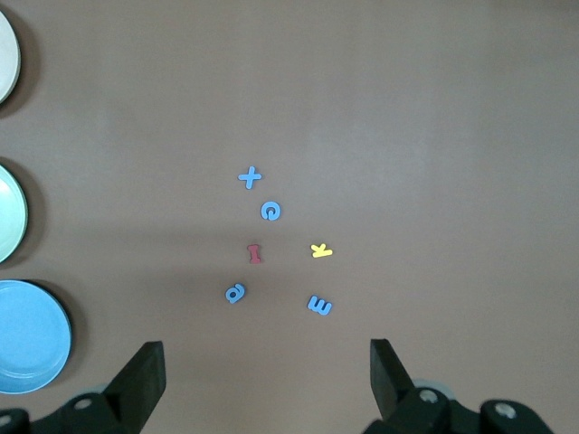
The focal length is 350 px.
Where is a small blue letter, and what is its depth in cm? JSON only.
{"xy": [317, 305], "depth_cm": 59.4}
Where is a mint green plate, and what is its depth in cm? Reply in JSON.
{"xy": [13, 201], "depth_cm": 58.3}
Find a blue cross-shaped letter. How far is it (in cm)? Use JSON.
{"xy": [251, 176], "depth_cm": 58.4}
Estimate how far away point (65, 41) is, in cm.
57.6
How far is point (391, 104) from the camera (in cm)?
57.4
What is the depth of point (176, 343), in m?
0.609
